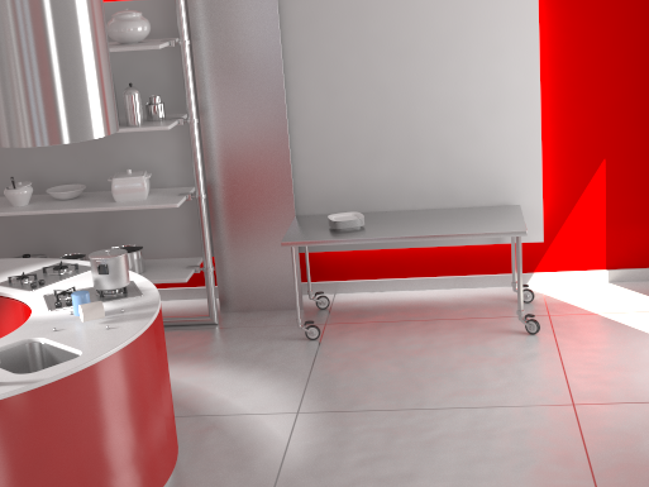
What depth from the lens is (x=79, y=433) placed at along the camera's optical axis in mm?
4627

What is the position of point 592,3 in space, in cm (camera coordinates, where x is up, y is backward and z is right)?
(162, -757, 181)

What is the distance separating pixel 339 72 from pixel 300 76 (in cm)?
27

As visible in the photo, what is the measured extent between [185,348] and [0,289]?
5.81 feet

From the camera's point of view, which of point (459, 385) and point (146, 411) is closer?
point (146, 411)

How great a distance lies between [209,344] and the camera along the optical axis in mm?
7388

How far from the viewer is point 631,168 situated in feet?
25.7

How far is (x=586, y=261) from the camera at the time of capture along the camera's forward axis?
8031mm

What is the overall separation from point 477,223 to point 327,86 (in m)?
1.40

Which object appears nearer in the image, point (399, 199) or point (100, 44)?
point (100, 44)

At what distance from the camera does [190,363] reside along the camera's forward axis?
7.07 meters

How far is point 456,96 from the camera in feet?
24.7

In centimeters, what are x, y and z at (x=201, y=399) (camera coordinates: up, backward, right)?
(-90, -648, -71)

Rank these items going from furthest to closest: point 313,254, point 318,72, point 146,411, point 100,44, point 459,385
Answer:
point 313,254 → point 318,72 → point 459,385 → point 100,44 → point 146,411

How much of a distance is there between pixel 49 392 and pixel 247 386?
2230mm

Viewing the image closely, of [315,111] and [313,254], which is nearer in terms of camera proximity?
[315,111]

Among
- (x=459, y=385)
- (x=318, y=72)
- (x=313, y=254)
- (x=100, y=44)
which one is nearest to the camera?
(x=100, y=44)

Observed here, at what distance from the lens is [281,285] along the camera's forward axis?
7.93 metres

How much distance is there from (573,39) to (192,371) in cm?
340

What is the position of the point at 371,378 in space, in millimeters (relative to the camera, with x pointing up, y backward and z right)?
(-797, -6583, 276)

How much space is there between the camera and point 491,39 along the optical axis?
24.3 feet

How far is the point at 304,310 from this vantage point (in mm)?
7941

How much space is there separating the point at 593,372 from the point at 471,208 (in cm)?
166
